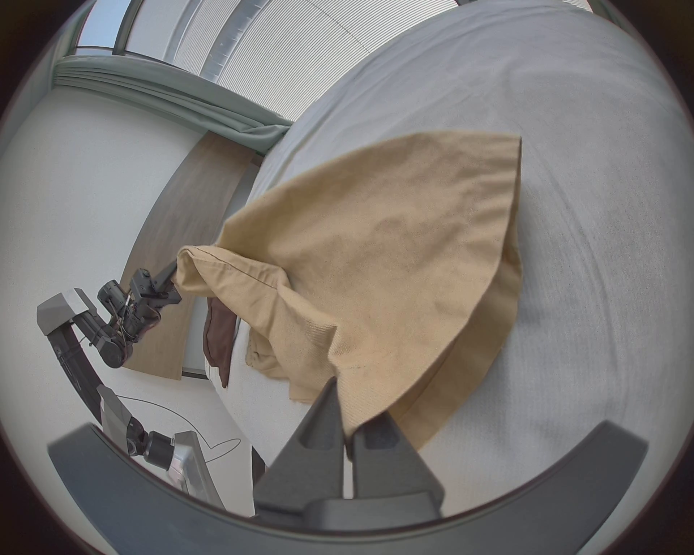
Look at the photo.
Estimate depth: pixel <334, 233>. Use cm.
14.9
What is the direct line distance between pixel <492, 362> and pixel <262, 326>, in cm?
21.2
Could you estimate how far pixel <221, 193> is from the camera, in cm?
93.6
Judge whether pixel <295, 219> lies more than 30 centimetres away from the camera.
No.
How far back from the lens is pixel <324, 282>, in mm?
159
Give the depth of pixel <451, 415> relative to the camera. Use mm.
88
